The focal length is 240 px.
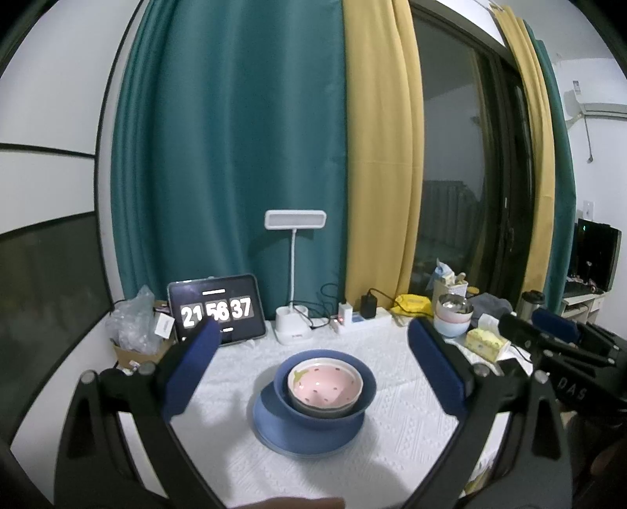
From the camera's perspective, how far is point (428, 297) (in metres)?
0.796

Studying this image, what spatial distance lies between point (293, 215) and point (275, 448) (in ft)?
1.602

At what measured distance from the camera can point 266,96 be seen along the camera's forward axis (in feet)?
1.744

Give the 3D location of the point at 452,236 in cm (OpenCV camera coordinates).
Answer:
(83.4, -9.8, 125.7)

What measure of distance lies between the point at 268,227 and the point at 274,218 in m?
0.027

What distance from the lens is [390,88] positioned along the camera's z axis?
0.527m

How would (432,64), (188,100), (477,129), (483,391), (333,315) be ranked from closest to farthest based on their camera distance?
(483,391) < (188,100) < (333,315) < (432,64) < (477,129)

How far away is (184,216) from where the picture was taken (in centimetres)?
55.7

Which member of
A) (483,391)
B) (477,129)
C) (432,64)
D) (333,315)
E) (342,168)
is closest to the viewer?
(483,391)

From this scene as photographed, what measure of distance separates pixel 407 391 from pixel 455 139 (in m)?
1.305

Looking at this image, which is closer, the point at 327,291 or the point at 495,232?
the point at 327,291

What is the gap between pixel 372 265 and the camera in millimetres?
704

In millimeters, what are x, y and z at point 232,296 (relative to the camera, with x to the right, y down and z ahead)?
(-208, 115, 606)

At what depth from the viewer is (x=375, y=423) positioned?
0.349m

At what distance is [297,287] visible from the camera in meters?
0.683

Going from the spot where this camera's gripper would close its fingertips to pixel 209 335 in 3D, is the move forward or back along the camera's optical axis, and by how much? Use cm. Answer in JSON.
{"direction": "back", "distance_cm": 3.3}

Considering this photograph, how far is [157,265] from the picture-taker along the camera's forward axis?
606 millimetres

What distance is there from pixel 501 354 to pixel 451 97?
4.427 ft

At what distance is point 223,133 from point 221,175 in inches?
4.49

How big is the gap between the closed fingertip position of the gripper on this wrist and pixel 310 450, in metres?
0.293

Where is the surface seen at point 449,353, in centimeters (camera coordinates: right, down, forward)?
(5.3, 3.9, 7.6)

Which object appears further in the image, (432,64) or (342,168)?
(432,64)

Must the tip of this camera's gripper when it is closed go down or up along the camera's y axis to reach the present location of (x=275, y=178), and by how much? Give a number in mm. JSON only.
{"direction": "up", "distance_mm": 229}

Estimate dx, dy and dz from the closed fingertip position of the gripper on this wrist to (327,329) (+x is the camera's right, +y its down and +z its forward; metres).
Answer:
(0.046, 0.191, 0.561)

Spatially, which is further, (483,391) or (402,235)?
(402,235)

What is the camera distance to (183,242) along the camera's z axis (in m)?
0.577

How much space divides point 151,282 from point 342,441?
669mm
